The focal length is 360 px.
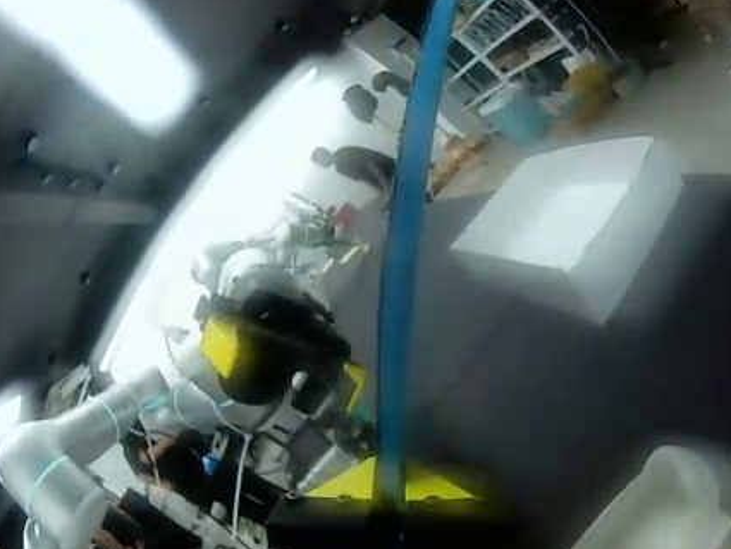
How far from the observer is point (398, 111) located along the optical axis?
4.589 meters

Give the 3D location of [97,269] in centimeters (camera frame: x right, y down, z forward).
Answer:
(-335.5, -20.6, 364.4)

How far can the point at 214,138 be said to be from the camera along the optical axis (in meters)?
4.113

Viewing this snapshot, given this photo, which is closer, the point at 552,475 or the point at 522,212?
the point at 552,475

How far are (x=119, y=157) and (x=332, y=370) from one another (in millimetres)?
3933

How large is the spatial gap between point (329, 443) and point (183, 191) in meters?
3.677

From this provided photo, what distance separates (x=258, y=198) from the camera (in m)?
4.279

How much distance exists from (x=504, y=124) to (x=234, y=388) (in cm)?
397.1

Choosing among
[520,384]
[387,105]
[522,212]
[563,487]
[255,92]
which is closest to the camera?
[563,487]

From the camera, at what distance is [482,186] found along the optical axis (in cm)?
379.3

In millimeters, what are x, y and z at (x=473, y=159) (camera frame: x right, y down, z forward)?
(1514, -1702, 4908)

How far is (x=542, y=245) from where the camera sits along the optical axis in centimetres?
45.4

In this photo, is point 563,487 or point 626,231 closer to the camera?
point 563,487

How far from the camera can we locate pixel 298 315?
326 millimetres

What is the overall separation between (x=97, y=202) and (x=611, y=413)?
3917mm

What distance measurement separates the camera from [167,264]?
406.1 cm

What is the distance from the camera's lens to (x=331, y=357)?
306mm

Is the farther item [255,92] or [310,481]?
[255,92]

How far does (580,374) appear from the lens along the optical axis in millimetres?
374

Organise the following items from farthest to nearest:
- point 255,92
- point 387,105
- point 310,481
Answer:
point 387,105
point 255,92
point 310,481

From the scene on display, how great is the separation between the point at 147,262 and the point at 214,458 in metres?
3.150

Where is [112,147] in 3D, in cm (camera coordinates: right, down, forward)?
(-249.1, -135.0, 279.7)

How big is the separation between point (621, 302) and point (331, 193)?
4317mm
